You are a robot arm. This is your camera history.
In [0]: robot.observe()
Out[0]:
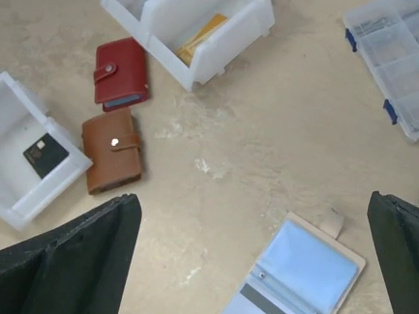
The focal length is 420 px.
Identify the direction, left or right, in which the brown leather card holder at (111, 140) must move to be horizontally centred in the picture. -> right
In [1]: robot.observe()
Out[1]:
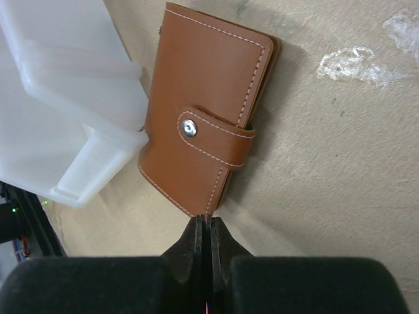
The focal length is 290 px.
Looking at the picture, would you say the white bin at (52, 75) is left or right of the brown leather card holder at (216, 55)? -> left
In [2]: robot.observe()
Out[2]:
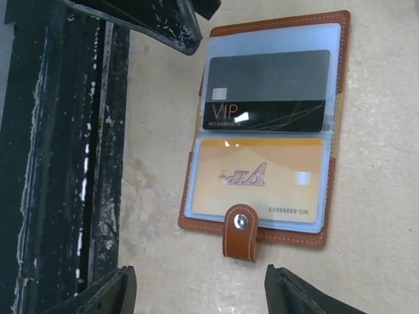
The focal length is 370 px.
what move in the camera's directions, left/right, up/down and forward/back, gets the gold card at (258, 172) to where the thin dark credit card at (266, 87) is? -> right 0.6cm; up 5.8cm; forward 0.4cm
